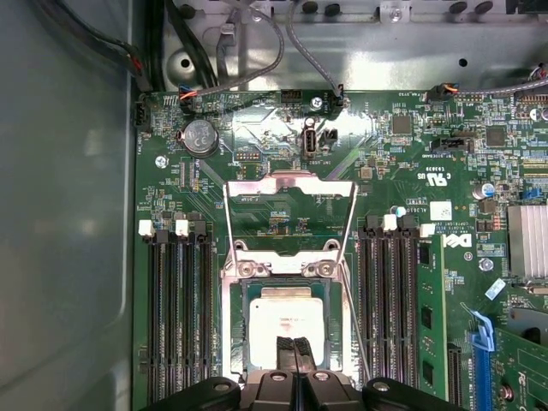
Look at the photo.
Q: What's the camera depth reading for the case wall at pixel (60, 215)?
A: Roughly 13.7 cm from the viewpoint.
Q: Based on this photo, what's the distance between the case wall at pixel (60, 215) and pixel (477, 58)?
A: That's roughly 26.1 cm.
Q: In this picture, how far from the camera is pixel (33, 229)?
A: Roughly 12.2 cm from the viewpoint.
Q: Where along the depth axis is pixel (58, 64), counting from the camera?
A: 13.6 cm, roughly.
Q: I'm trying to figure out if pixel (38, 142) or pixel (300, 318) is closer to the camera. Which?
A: Pixel (38, 142), by the look of it.
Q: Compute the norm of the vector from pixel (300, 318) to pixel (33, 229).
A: About 13.5 cm.
